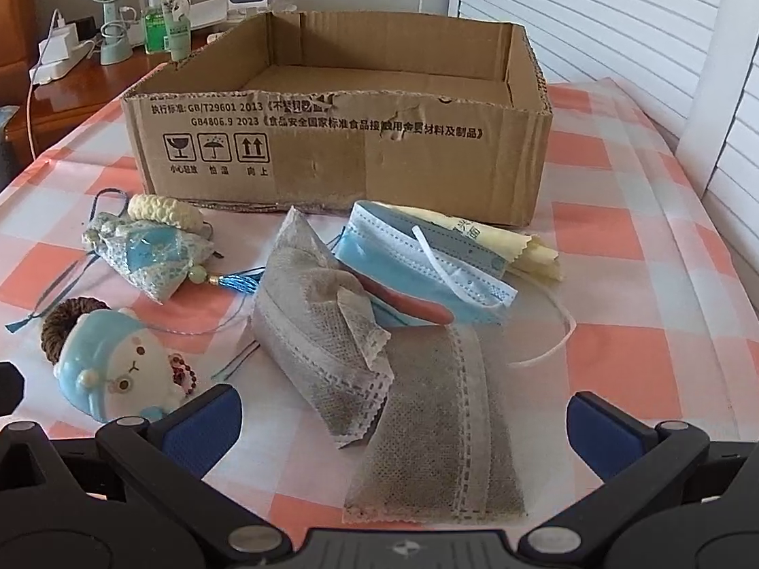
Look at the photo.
To keep a tool well away from the blue face mask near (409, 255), on which side of the brown scrunchie should it wait, right or left in the image? -> left
Of the left or right border of the picture, which does the yellow cloth near (526, 255) sit nearer to? -> right
If a cloth is pulled across the picture starting from the left edge, which gets covered first: the blue face mask or the brown scrunchie? -> the brown scrunchie
